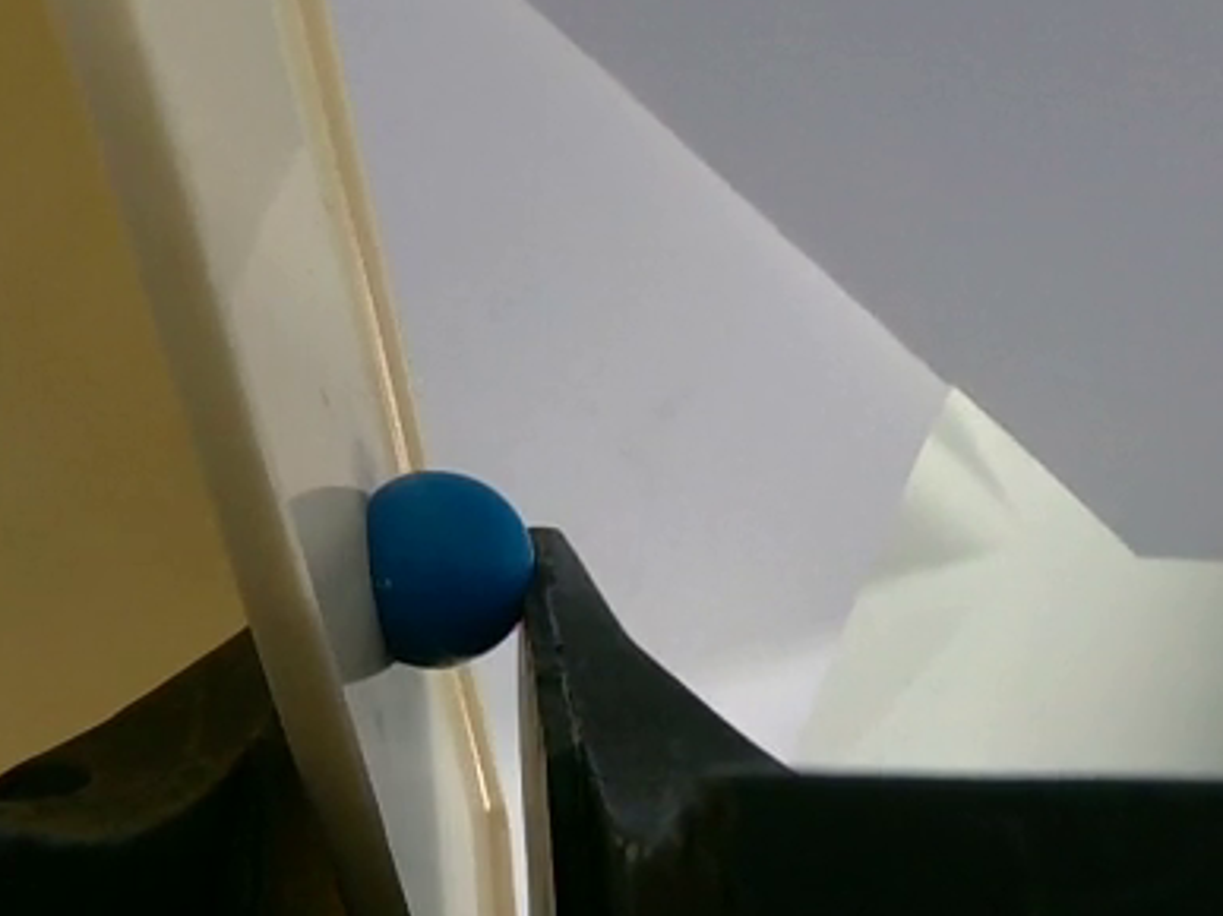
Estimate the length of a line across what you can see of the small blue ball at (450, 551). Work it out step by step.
Physical span ~ 1.9 cm
Opposite edges: (450, 475), (450, 664)
Span in the image = 664 - 475 = 189 px
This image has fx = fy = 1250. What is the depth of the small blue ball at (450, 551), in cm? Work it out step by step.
Distance from the camera = focal length * physical span / span in the image = 1250 * 1.9 / 189 = 12.6 cm
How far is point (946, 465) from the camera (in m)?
0.909
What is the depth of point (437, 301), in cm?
68.7
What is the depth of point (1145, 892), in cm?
3.2
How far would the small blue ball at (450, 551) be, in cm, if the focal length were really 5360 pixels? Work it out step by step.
Distance from the camera = focal length * physical span / span in the image = 5360 * 1.9 / 189 = 53.9 cm
